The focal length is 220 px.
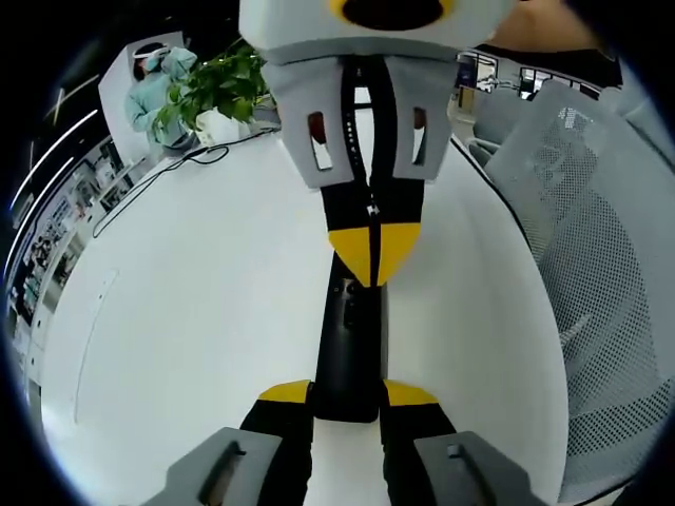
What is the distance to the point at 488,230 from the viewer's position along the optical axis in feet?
0.654

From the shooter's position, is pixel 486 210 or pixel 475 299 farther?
pixel 486 210

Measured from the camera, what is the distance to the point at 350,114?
0.084 metres

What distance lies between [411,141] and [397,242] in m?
0.058

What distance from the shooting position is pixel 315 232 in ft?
0.706

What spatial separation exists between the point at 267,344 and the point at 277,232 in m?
0.119

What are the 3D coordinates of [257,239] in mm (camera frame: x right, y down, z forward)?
(-96, -31, 218)

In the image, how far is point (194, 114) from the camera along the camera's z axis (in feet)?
1.068

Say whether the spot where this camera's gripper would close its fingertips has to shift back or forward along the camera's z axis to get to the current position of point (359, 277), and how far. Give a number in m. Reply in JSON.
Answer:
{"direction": "forward", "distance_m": 0.023}

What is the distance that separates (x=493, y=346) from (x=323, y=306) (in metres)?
0.132

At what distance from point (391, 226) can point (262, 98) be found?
0.563 meters

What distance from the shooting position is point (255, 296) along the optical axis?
6.91 inches

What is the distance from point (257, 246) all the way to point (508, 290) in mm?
241

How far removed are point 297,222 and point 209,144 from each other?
23.12 inches

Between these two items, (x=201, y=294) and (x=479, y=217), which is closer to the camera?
(x=201, y=294)

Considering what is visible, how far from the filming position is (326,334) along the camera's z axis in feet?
0.467

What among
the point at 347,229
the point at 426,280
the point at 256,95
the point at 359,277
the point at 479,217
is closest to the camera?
the point at 347,229

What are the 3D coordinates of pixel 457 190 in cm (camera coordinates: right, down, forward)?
(13.6, -10.1, 24.6)

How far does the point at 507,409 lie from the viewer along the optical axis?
0.100m

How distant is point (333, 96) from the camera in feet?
0.238

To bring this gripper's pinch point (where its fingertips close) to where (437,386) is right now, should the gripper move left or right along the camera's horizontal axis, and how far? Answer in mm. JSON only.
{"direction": "right", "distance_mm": 59}

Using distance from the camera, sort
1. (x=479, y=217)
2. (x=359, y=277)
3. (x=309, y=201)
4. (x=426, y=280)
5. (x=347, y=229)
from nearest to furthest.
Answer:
(x=347, y=229), (x=359, y=277), (x=426, y=280), (x=479, y=217), (x=309, y=201)

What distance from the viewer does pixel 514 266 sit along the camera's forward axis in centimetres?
17.0

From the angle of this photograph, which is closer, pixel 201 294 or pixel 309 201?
pixel 201 294

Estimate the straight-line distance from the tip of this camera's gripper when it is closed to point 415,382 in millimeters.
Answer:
49

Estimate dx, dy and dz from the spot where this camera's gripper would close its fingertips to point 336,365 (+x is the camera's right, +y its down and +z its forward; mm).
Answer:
(-5, 9, 5)

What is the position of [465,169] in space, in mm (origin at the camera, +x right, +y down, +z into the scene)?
(176, -153, 280)
